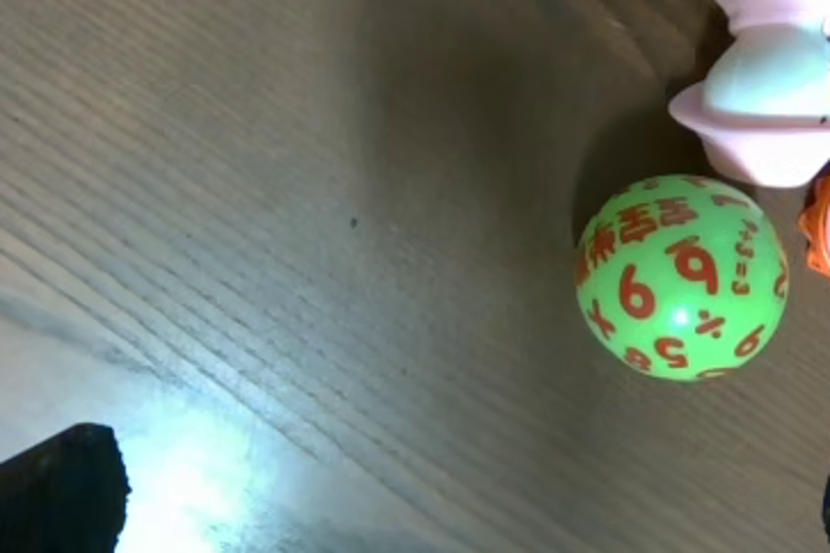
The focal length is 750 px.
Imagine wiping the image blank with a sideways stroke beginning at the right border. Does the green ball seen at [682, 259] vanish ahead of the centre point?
Yes.

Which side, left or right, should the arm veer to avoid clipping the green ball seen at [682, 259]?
Left.

